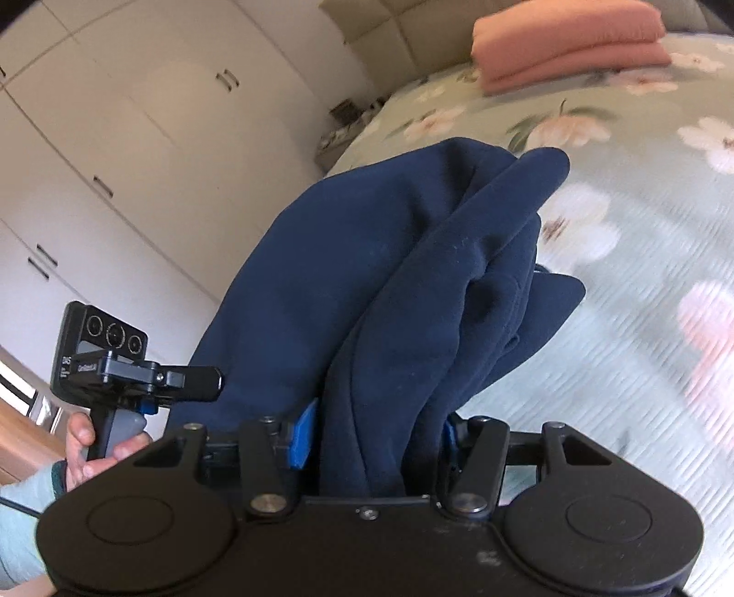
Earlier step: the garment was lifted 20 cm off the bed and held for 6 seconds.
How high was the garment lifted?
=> 20 cm
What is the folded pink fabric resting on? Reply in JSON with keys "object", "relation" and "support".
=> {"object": "folded pink fabric", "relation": "on", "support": "bed"}
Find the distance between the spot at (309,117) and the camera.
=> roughly 178 centimeters
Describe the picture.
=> A black gripper holds up a bunched navy cloth beside a bed with a floral cover, while a hand at the left holds another device in front of white cabinets.
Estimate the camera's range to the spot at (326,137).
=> roughly 163 centimeters
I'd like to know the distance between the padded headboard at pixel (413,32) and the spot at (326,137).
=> roughly 77 centimeters
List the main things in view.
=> Navy cloth, gripper, bed with floral cover, folded pink fabric, white cabinets, hand holding a camera-topped device
